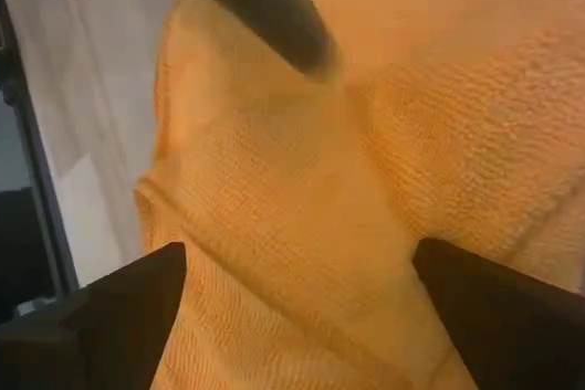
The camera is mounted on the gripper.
Q1. Give the two-axis move, ignoring depth, that centers the gripper on the cloth at column 280, row 302. Report lengths in centimetres.
A1. left by 0.8 centimetres, down by 1.7 centimetres

